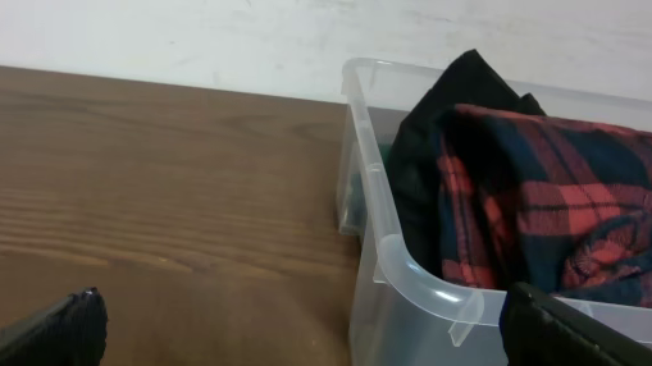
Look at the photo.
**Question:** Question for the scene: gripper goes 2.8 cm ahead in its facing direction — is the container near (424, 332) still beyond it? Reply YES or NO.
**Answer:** YES

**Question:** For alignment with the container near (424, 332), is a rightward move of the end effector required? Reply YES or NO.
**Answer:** YES

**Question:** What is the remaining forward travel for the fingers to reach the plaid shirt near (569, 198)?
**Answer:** 4.1 in

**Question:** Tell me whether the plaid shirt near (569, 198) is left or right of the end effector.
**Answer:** right

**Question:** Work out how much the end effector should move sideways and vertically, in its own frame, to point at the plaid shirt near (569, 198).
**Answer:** right by 5.4 in / down by 1.4 in

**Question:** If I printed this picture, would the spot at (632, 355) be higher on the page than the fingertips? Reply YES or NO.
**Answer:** NO

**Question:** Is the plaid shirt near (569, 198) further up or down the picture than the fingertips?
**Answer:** up

